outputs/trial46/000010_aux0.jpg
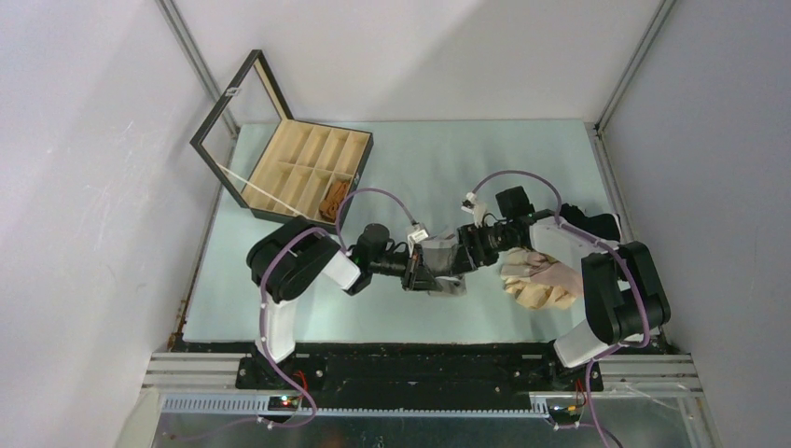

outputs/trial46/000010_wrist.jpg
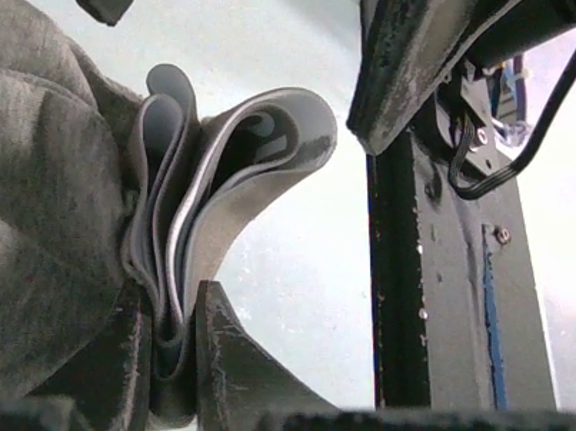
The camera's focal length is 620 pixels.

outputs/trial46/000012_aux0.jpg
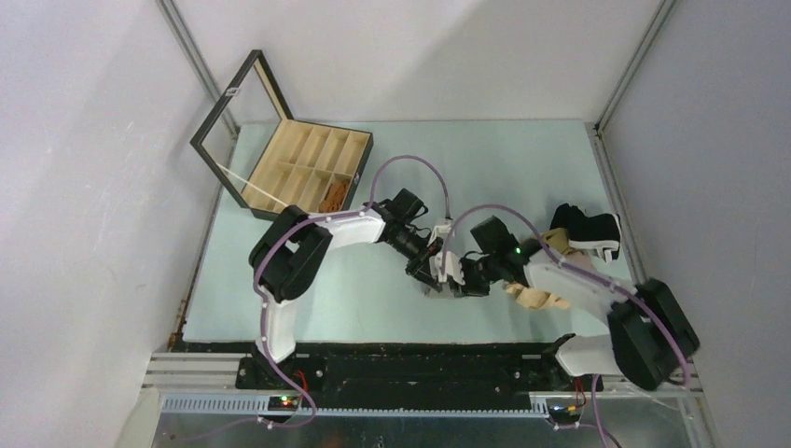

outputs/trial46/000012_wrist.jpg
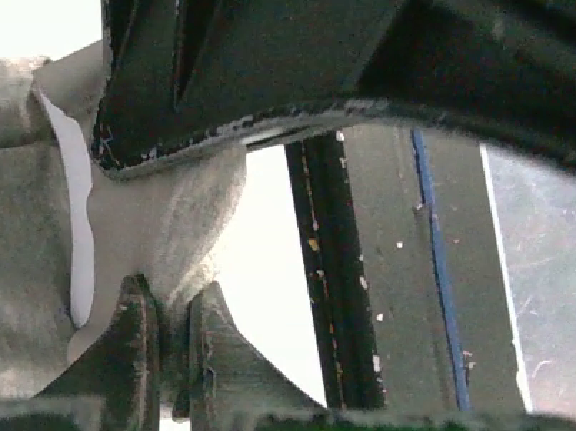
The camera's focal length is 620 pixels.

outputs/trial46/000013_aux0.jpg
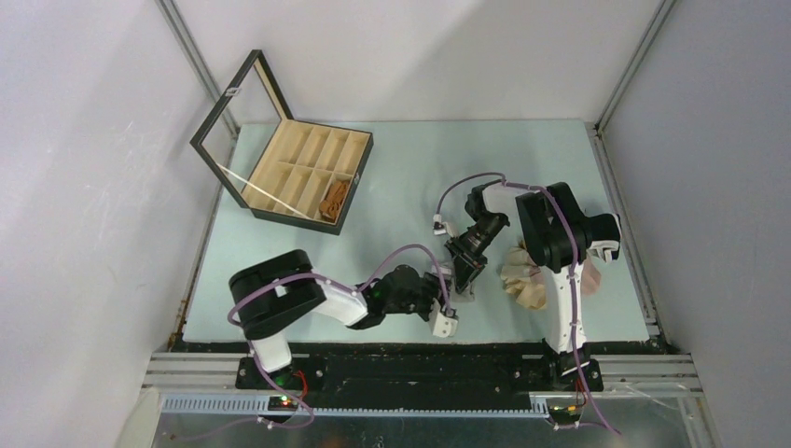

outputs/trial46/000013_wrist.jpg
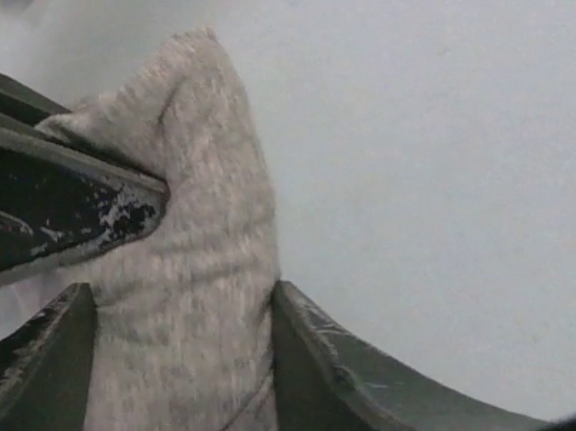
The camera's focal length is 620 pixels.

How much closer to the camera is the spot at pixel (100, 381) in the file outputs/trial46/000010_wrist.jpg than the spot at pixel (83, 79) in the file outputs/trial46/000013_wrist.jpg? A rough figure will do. 12 cm
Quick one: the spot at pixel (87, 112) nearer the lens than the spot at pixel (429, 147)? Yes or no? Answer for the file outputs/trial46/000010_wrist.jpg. yes
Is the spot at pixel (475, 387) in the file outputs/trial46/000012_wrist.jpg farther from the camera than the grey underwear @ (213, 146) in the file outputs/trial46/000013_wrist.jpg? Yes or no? yes
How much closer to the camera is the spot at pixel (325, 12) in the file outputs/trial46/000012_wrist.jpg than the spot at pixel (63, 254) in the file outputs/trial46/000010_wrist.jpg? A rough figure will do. 4 cm
